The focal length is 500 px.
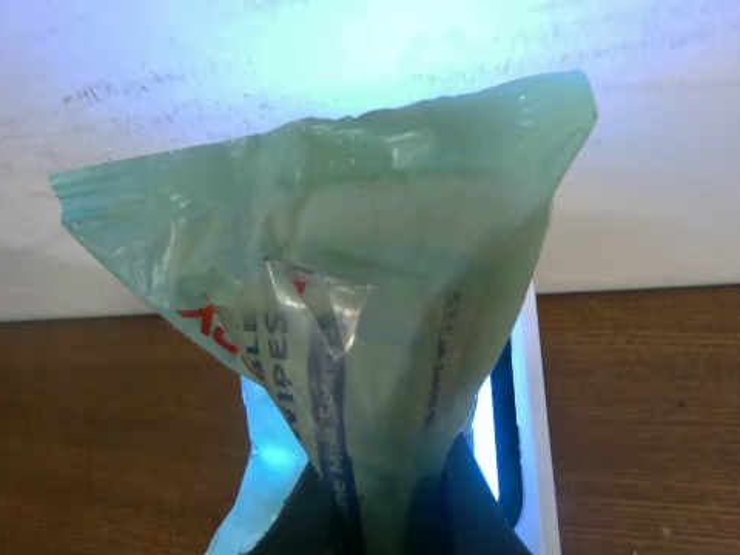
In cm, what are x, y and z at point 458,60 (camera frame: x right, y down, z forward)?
(2.6, -6.3, 14.4)

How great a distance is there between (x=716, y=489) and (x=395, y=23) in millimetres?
186

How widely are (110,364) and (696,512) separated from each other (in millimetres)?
312

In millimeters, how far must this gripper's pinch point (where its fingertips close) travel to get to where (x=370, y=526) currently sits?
33

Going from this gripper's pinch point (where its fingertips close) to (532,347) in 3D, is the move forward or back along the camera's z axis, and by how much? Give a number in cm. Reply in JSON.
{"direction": "forward", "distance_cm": 5.3}

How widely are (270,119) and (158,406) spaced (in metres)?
0.19

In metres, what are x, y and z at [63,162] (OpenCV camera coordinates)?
(-0.129, -0.049, 0.215)

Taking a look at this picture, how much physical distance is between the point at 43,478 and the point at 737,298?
36.0 cm

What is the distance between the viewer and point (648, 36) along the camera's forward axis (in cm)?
12.7

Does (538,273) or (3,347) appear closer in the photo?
(538,273)

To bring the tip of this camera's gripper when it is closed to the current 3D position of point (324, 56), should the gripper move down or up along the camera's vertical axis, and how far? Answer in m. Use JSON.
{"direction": "up", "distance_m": 0.101}

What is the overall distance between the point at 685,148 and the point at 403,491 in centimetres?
14.7

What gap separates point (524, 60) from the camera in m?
0.14

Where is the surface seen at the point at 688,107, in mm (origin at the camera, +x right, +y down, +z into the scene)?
(93, -50, 142)

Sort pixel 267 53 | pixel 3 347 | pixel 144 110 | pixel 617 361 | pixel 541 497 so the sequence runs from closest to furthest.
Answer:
pixel 541 497
pixel 267 53
pixel 144 110
pixel 617 361
pixel 3 347

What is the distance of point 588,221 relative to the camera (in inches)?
7.48

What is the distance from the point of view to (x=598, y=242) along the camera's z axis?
199 millimetres

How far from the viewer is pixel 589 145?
160 millimetres

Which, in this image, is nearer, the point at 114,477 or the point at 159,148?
the point at 159,148

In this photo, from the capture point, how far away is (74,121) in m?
0.19

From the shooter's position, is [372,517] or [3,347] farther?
[3,347]

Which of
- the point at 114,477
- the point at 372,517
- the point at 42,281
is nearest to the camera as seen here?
the point at 372,517

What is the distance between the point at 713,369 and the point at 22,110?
0.28m

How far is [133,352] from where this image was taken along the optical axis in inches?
12.35

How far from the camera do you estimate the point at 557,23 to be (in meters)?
0.13

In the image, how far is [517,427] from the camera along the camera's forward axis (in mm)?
136

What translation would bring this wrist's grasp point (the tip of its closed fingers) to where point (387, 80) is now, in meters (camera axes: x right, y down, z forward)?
(0.002, -0.095, 0.059)
